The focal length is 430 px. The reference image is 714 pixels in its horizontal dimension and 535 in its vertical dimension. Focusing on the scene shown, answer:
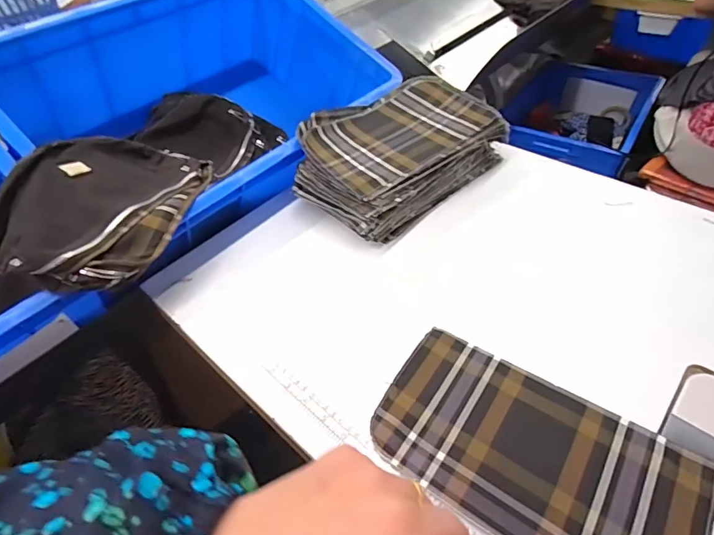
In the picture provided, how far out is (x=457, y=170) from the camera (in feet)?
1.971

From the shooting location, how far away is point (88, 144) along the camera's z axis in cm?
53.1

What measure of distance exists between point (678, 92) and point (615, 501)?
106.2 cm

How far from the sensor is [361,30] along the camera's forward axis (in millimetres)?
1020

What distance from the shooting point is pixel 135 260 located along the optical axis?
0.448 m

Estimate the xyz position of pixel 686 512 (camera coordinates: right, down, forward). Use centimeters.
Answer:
(24.1, 17.9, 32.5)

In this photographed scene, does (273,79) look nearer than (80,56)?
No

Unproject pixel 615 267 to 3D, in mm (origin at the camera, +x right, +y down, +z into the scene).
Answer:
(312, -1, 533)

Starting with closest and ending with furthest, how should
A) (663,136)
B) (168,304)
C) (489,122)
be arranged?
1. (168,304)
2. (489,122)
3. (663,136)

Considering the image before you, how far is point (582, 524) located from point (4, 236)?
57.4 cm

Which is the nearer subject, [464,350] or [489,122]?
[464,350]

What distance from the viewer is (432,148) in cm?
56.6

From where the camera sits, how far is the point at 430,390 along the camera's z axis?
0.407 meters

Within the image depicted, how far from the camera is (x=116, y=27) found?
2.103 feet

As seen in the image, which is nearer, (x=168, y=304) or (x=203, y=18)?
(x=168, y=304)

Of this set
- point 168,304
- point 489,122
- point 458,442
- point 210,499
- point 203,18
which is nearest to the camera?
point 210,499

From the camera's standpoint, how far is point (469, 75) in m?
1.010

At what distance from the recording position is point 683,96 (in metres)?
0.970

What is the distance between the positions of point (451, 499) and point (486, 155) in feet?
1.508

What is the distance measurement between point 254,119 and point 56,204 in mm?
349

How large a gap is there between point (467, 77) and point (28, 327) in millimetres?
964

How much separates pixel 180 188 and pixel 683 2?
1.220m

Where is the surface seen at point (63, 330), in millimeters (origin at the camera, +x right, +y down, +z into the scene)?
(-325, 70, 475)
